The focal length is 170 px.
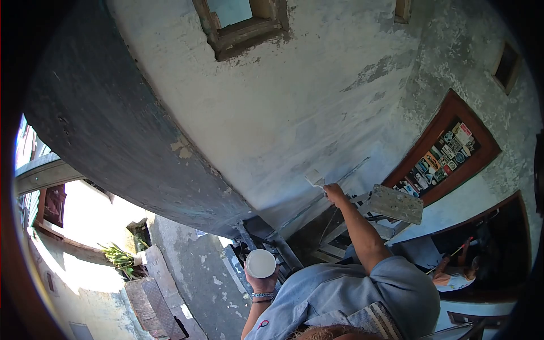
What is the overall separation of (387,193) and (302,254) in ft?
4.676

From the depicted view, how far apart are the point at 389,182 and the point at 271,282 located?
1373mm

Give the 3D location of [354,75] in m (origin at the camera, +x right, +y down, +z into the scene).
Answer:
(0.237, -0.312, 0.469)

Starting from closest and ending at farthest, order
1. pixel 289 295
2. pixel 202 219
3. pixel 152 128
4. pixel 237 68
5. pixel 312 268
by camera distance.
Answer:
pixel 152 128 → pixel 237 68 → pixel 289 295 → pixel 312 268 → pixel 202 219

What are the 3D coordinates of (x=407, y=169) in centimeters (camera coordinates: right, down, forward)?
(97.0, -1.3, 108.9)

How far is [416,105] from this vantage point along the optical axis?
0.730 meters

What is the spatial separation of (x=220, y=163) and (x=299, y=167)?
40.1 cm

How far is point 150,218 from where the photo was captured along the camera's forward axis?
6.750ft

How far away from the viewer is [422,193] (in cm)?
98.8

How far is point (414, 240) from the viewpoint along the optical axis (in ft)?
4.872

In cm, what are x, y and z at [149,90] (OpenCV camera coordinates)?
(-19.7, -12.0, 18.3)

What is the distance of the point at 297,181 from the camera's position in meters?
0.861

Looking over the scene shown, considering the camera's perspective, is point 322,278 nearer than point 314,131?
Yes

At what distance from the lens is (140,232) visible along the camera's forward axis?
2023 millimetres

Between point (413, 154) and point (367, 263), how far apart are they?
3.280ft

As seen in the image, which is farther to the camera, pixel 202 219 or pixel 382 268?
pixel 202 219

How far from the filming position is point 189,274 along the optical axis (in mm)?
1750

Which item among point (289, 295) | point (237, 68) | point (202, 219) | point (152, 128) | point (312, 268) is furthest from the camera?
point (202, 219)

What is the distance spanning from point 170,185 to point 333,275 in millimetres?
444

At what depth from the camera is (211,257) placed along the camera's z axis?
193.1 centimetres

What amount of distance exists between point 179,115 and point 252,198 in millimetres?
491

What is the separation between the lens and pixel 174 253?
1.882m
